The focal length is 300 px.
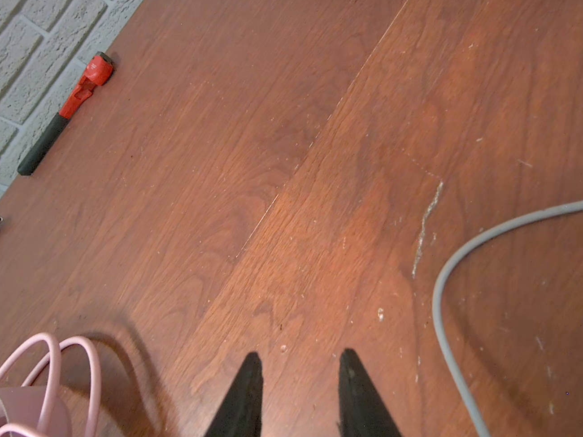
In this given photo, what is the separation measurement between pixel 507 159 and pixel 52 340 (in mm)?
327

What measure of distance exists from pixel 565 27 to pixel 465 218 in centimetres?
12.0

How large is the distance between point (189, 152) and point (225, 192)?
3.02 inches

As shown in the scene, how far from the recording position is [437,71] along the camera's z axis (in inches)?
7.50

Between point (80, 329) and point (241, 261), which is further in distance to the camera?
point (80, 329)

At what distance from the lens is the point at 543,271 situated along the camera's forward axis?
13.3 centimetres

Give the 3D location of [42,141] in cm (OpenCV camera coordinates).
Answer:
(-40.0, -11.8, 49.1)

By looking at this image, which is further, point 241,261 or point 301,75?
point 301,75

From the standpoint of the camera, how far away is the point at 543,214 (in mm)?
139

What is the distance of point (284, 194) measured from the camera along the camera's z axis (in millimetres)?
222

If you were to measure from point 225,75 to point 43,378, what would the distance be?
321 millimetres

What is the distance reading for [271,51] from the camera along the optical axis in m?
0.289

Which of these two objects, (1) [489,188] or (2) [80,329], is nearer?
(1) [489,188]

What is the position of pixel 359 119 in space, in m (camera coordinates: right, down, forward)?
(0.048, -0.067, 0.210)

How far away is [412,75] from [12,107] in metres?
0.691

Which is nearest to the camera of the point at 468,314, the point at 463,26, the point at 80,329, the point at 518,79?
the point at 468,314

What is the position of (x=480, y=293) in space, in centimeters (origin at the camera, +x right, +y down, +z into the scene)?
(9.0, 3.3, 14.3)

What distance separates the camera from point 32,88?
1.816 ft

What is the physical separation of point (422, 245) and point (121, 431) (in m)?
0.236

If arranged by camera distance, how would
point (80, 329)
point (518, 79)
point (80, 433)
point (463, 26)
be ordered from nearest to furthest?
1. point (518, 79)
2. point (463, 26)
3. point (80, 433)
4. point (80, 329)

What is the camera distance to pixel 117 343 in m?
0.260

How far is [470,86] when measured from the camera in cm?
17.6

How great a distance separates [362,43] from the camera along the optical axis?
0.232 meters
